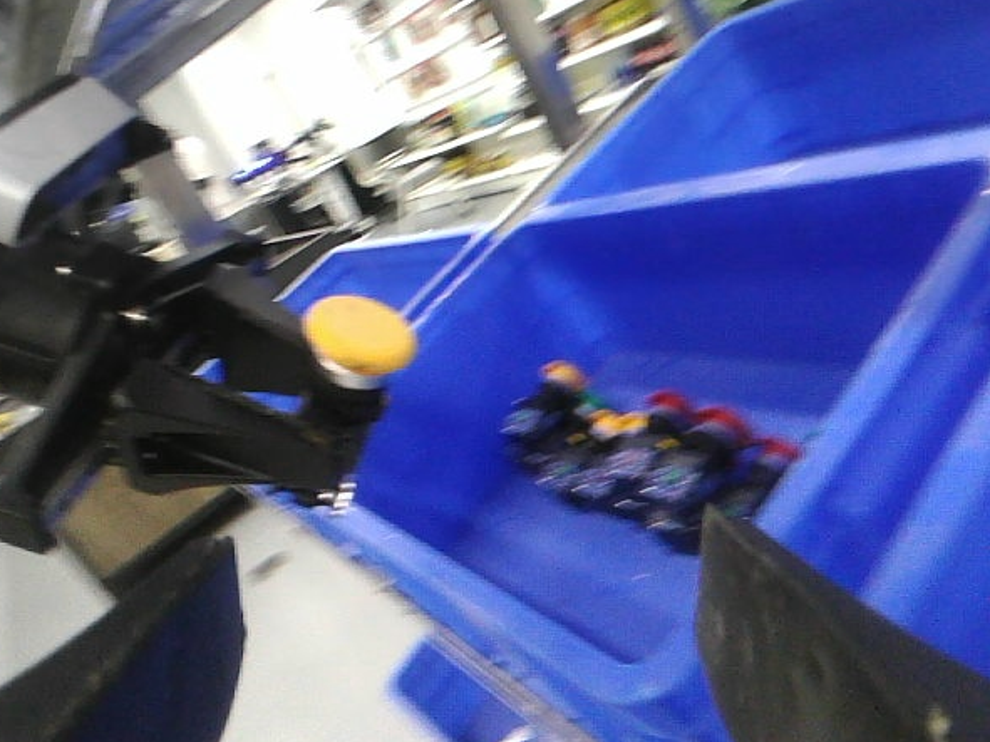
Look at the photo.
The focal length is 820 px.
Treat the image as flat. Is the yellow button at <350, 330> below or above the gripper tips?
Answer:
Above
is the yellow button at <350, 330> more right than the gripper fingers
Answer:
No
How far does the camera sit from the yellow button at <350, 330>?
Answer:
27.5 cm
